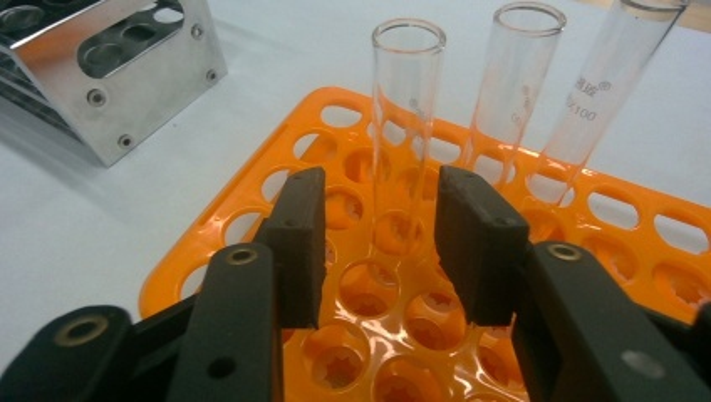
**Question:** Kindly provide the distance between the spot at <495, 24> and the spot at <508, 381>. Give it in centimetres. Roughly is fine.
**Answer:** roughly 9 centimetres

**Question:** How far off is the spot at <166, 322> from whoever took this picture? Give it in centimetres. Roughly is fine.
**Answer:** roughly 7 centimetres

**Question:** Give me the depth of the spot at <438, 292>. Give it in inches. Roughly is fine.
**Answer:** roughly 4 inches

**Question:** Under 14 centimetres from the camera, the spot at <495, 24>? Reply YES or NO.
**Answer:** YES

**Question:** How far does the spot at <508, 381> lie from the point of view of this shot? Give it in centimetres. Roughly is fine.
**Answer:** roughly 10 centimetres

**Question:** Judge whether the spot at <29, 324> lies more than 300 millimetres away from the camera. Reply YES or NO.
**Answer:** NO

